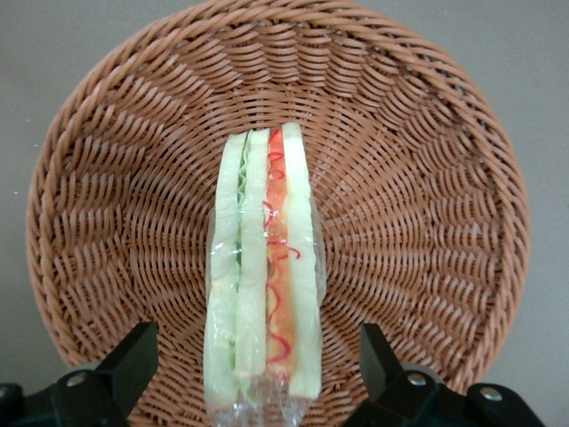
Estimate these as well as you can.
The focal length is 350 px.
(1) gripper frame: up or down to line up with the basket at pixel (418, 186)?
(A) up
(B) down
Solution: (A) up
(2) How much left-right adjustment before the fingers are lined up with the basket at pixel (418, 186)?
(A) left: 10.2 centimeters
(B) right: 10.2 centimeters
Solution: (B) right: 10.2 centimeters
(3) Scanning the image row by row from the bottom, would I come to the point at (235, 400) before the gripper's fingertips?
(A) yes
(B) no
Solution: (A) yes
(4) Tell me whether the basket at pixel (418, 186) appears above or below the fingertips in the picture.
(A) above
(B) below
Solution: (A) above
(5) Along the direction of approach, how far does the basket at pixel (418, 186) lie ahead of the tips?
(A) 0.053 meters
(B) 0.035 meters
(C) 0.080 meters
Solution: (C) 0.080 meters
